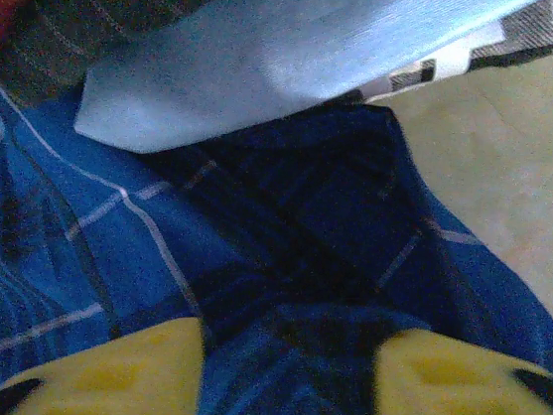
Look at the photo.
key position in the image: Key not visible
fingertip-to-light blue cloth shirt at (345,33) distance: 74 mm
